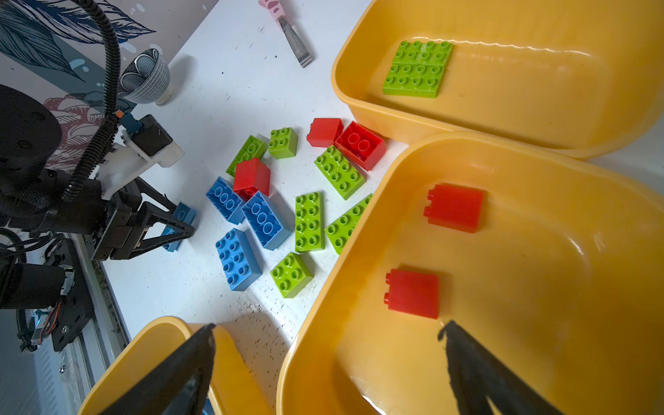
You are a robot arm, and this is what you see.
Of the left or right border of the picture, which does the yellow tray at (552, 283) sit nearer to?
right
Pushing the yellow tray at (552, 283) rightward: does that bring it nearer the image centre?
no
